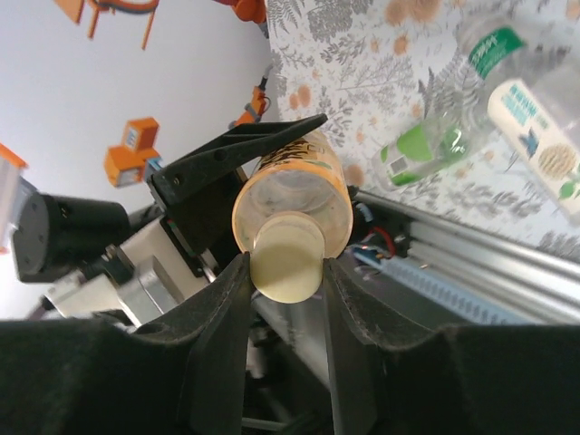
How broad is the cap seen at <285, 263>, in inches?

1.1 in

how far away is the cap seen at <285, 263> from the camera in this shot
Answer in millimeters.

140 mm

